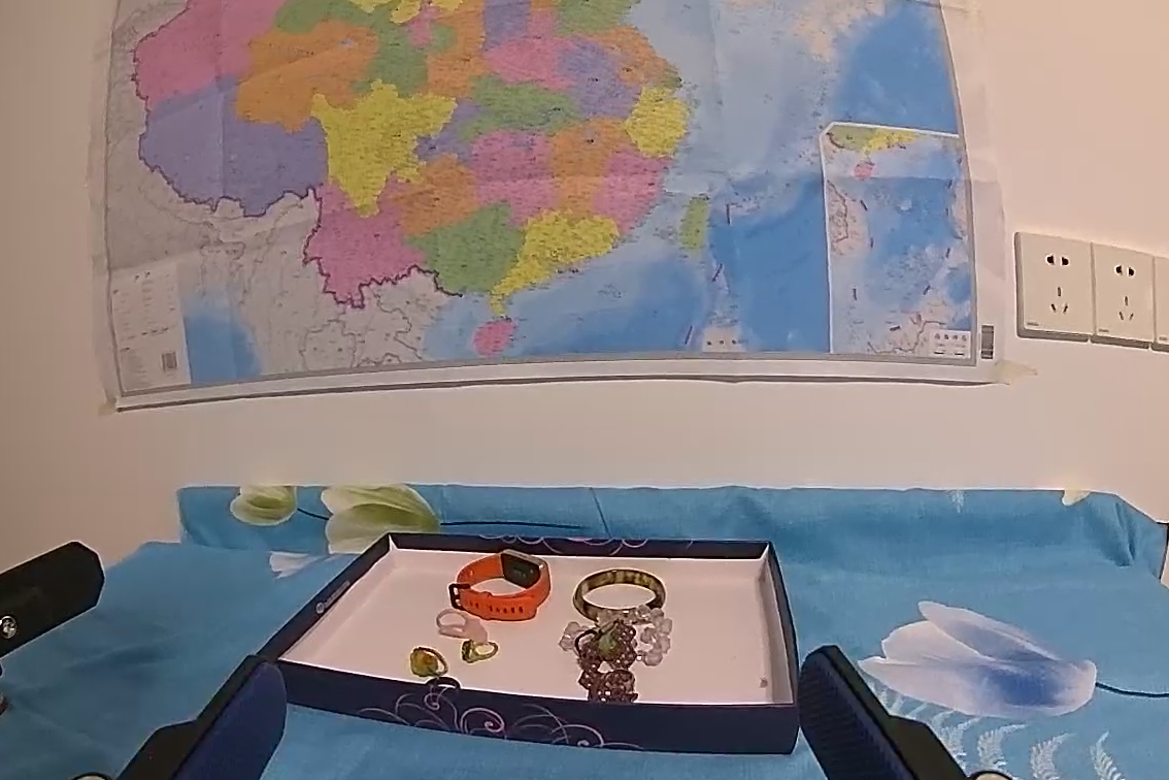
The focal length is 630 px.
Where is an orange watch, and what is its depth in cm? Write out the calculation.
Position in the image: (531, 578)
Endpoints: (451, 585), (550, 585)
Size in the image = 550 - 451 = 99 px
True size ≈ 6.9 cm
Depth = focal length · true size / size in the image = 630 · 6.9 / 99 = 43.9 cm
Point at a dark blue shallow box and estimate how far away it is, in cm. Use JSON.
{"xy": [726, 684], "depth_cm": 33.0}
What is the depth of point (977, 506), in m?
0.443
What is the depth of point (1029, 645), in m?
0.304
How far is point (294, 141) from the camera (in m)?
0.509
